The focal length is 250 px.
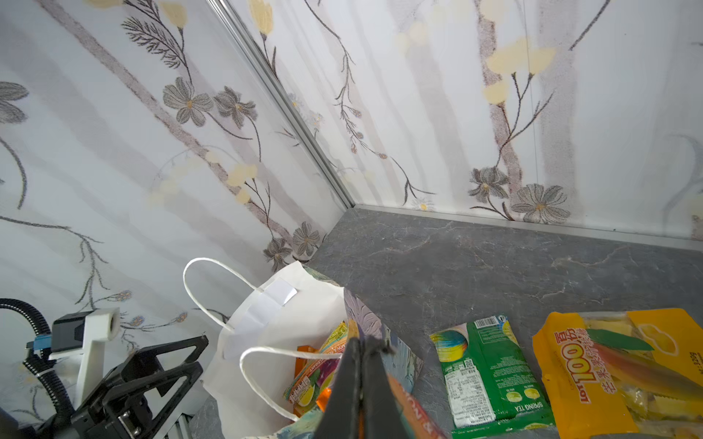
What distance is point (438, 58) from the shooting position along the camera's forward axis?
1.450 feet

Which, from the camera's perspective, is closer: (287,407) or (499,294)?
(287,407)

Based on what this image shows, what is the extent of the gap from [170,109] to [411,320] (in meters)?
0.688

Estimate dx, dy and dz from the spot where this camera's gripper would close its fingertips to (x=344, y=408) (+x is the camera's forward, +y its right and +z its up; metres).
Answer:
(-0.030, -0.003, 0.002)

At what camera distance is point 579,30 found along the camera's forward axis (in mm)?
322

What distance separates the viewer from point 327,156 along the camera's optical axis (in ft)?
2.727

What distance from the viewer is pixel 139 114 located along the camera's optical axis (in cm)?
52.7

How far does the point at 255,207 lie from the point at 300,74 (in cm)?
36.4

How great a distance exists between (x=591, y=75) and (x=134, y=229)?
2.836 ft

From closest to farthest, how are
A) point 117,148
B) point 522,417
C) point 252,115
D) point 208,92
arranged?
point 522,417 < point 117,148 < point 208,92 < point 252,115

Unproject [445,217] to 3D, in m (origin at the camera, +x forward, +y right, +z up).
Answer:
(0.656, 0.222, -0.017)

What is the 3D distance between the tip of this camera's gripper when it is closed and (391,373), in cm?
28.5

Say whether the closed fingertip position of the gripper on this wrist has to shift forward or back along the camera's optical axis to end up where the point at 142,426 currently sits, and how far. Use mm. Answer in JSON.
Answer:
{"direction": "forward", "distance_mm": 168}

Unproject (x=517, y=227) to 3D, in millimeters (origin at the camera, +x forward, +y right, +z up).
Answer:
(539, 340, -34)

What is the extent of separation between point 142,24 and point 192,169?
0.285 metres

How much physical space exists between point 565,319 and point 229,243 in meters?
0.726

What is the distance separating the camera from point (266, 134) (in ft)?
2.362

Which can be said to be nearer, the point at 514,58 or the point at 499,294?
the point at 514,58

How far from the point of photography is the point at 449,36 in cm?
40.8

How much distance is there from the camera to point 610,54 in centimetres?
32.1

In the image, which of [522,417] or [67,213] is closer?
[522,417]

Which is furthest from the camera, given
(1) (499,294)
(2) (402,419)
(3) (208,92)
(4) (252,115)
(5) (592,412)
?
(4) (252,115)

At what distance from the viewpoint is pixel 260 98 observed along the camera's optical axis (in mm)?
697

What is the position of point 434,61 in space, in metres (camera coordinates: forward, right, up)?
(0.449, 0.132, 0.253)

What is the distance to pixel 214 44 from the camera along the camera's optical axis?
607 millimetres

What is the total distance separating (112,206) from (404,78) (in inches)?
25.53

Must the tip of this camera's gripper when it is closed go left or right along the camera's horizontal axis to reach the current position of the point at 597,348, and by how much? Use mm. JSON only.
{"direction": "right", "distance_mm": 281}
